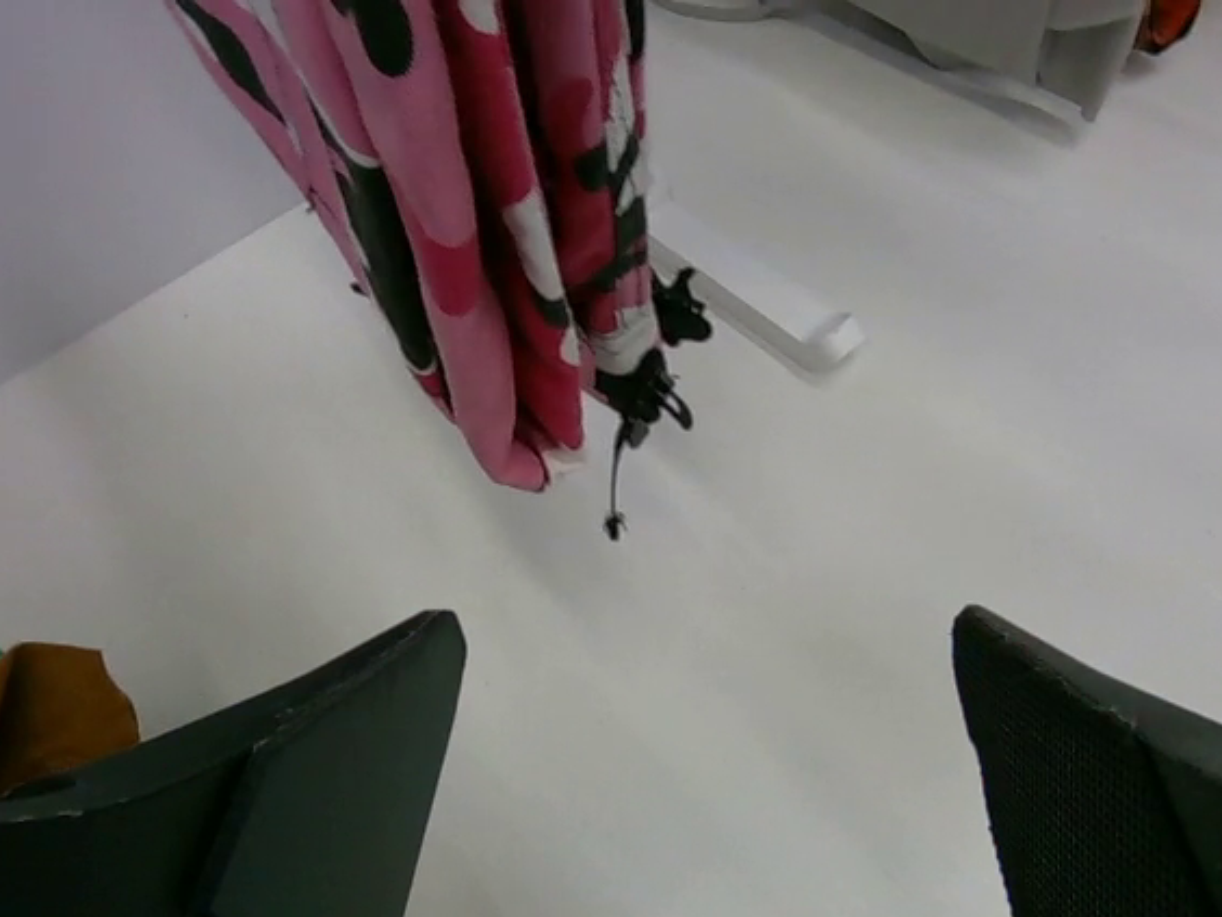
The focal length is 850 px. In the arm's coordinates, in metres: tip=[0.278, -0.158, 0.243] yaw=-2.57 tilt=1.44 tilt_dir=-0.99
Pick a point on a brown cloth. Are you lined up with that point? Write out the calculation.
Brown cloth: at (59, 714)
Where the gripper would land, going straight down: (773, 868)
Offset right in the image ≈ -0.231 m
Offset up in the image ≈ 0.031 m
Image right, in the arm's axes = (cos(yaw), sin(yaw)) = (cos(-2.57), sin(-2.57)) = (-0.841, -0.541)
Image up, in the arm's axes = (-sin(yaw), cos(yaw)) = (0.541, -0.841)
Move = offset right × image right + offset up × image up = -0.231 × (-0.841, -0.541) + 0.031 × (0.541, -0.841) = (0.211, 0.099) m
New position = tip + move = (0.278, -0.158) + (0.211, 0.099) = (0.489, -0.059) m
Length of the move = √(0.211² + 0.099²) = 0.233 m
Lined up (within 0.02 m)? 0.233 ≥ 0.02, so no
